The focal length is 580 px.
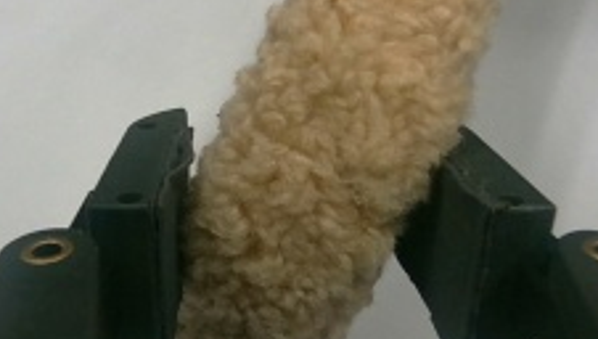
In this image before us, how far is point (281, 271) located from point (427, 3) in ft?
0.163

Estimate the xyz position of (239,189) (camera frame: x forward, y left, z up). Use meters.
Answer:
(0.097, 0.010, -0.003)

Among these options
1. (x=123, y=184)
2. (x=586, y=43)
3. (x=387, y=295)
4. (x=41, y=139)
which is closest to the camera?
(x=123, y=184)

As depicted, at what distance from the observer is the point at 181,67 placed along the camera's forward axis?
0.258 metres

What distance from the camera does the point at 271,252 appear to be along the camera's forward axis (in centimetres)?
9.7

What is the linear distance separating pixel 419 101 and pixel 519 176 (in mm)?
19

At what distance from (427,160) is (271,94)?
2.8 centimetres

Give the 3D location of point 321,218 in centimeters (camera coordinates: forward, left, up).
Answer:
(9.6, -0.4, -0.8)

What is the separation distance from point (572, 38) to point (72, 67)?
240 millimetres

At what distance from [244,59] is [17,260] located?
202mm

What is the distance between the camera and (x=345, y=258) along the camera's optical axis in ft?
0.318

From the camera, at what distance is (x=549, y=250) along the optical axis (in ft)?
0.275

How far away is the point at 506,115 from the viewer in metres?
0.251

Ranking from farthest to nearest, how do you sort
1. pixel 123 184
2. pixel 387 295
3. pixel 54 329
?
pixel 387 295, pixel 123 184, pixel 54 329

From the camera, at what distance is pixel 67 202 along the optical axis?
0.666 feet

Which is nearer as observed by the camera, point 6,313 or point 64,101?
point 6,313

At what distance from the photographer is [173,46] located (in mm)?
268

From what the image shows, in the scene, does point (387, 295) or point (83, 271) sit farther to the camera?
point (387, 295)

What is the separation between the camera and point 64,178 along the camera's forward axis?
0.211m

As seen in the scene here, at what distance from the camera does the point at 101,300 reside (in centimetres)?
7.1

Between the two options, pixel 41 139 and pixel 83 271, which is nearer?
pixel 83 271

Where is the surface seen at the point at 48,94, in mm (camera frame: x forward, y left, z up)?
(241, 108, 33)

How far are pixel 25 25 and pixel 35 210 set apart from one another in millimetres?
119
